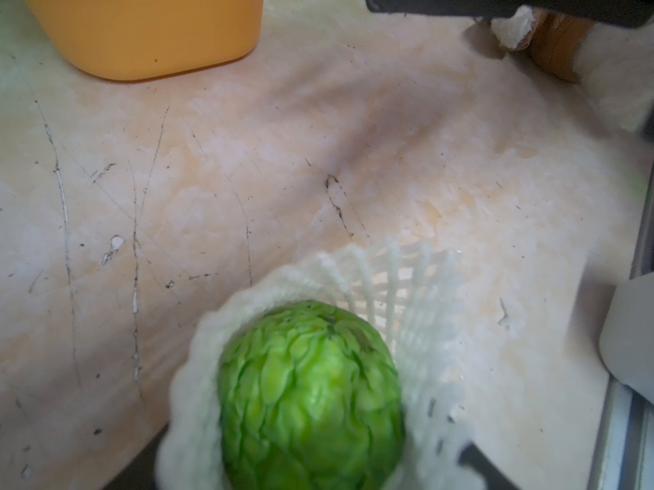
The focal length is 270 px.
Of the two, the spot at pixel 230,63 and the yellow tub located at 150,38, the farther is the spot at pixel 230,63.
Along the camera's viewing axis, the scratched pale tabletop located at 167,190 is 0.15 m out.
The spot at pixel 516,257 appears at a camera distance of 0.20 m.
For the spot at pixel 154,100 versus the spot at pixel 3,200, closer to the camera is the spot at pixel 3,200.
